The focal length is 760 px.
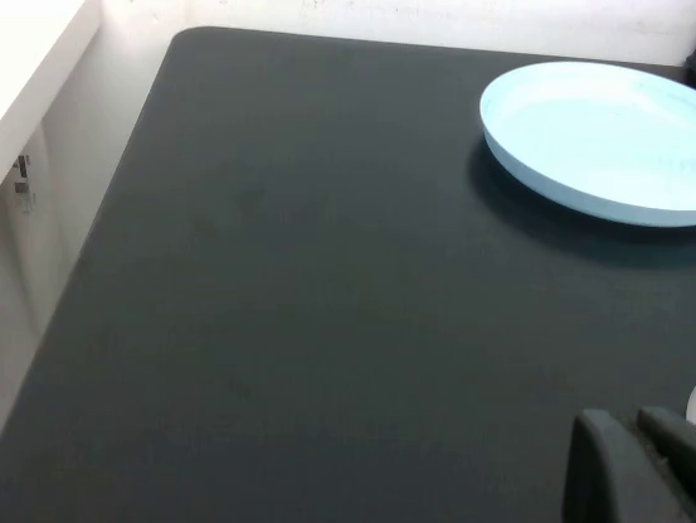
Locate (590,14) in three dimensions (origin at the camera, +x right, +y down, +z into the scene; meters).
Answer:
(0.201, -0.205, 0.643)

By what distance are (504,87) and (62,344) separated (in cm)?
36.3

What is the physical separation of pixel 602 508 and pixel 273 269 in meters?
0.31

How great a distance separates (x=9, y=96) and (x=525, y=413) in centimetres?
38.5

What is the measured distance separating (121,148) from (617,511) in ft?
2.24

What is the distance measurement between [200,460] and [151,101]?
0.987 ft

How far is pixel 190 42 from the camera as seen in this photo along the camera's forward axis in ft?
1.97

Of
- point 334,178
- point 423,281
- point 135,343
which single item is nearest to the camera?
point 135,343

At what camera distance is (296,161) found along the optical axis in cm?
47.9

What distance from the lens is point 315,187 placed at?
1.509ft

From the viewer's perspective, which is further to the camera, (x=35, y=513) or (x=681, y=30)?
(x=681, y=30)

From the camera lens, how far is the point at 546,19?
64.5 centimetres

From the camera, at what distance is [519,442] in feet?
1.06

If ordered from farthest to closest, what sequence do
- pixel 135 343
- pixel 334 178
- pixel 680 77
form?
pixel 680 77
pixel 334 178
pixel 135 343

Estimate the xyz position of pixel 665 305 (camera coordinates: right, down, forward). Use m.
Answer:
(0.167, 0.023, 0.407)

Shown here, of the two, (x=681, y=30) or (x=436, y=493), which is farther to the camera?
(x=681, y=30)

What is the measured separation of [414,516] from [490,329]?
4.59 inches

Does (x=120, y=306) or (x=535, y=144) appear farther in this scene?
(x=535, y=144)

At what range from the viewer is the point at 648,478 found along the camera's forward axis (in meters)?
0.09

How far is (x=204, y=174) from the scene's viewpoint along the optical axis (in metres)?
0.46

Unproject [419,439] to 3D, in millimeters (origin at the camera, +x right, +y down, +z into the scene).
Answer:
(30, 75, 319)

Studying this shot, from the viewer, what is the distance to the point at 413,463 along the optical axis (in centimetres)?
30.8

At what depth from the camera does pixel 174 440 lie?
304 millimetres
